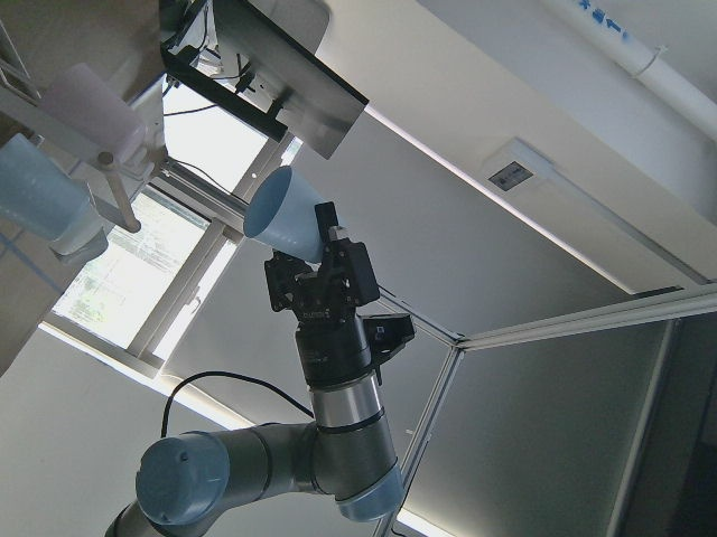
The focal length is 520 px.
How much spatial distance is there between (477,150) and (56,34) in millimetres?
2306

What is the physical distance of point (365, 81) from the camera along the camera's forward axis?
2.608m

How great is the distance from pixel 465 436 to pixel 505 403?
288 millimetres

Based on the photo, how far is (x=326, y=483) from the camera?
500 mm

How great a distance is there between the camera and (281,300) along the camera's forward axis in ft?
1.853

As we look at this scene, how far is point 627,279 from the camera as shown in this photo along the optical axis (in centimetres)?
299.4

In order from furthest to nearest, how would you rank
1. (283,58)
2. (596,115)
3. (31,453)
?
(596,115) > (31,453) > (283,58)

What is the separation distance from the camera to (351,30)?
2.363m

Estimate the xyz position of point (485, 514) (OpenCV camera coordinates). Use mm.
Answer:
(632, 1214, 2601)

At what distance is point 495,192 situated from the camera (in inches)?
111.53

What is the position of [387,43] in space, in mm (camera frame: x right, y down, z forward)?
(125, -1020, 2321)

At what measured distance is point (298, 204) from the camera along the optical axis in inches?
18.33

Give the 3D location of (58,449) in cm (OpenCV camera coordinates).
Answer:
(-119.3, 70.7, 206.2)

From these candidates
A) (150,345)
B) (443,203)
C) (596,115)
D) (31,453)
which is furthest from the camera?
(443,203)

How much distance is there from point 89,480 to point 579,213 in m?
2.555

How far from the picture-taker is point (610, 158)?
2.302 metres

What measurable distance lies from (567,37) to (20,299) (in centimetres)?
225.6

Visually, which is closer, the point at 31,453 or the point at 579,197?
the point at 31,453

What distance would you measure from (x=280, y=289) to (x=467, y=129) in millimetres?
2223

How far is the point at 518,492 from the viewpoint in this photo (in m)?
2.667

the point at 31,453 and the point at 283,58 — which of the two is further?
the point at 31,453

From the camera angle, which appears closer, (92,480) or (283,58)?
(283,58)

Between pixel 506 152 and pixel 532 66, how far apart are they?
43.6cm
